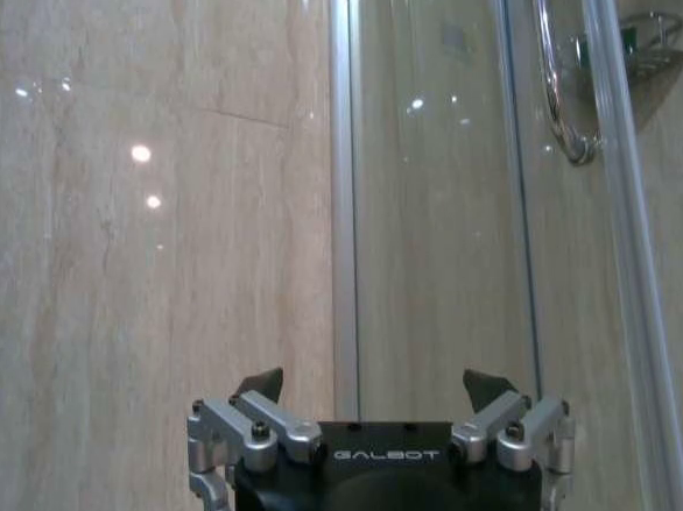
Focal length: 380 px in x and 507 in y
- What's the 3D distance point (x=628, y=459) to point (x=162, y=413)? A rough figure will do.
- 55 centimetres
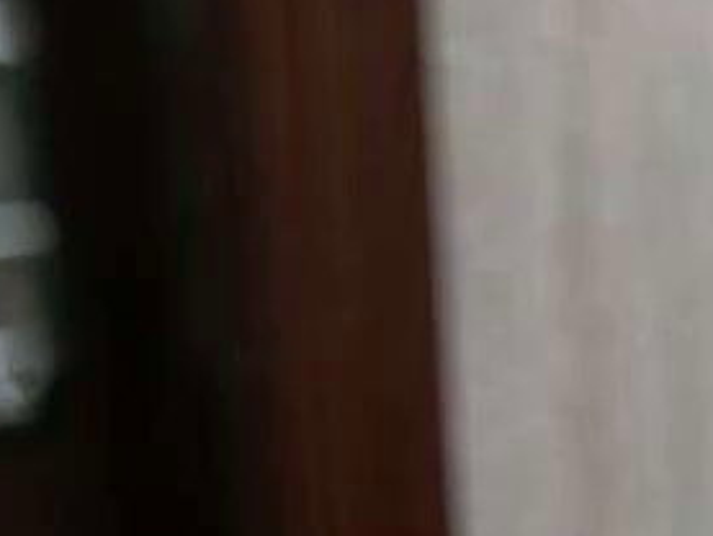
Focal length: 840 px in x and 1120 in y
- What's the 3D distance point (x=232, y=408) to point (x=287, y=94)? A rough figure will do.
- 9 centimetres
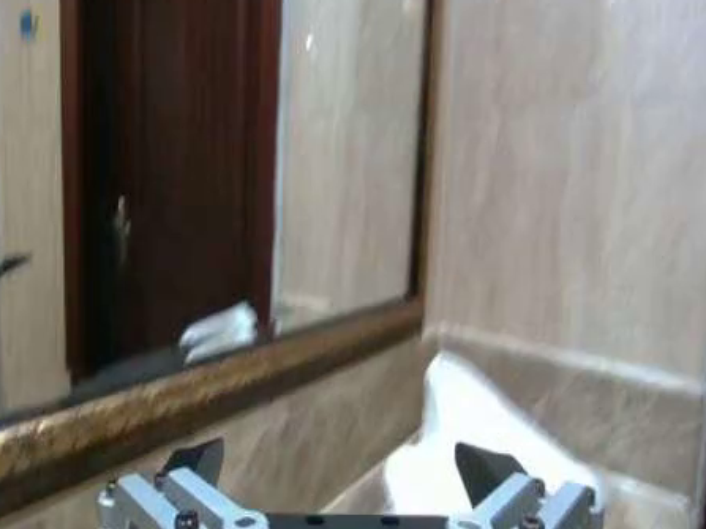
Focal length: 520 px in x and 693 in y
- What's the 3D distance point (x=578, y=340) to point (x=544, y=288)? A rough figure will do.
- 7 centimetres
